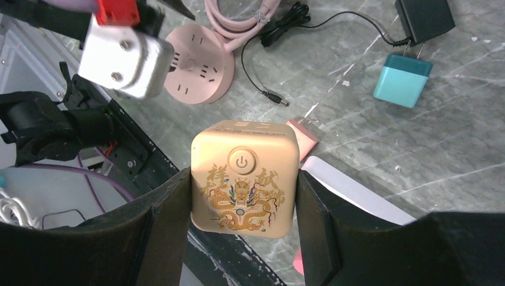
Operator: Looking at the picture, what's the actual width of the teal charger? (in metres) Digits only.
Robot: 0.041
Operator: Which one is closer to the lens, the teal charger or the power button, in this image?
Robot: power button
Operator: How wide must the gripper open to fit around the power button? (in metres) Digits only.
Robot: 0.013
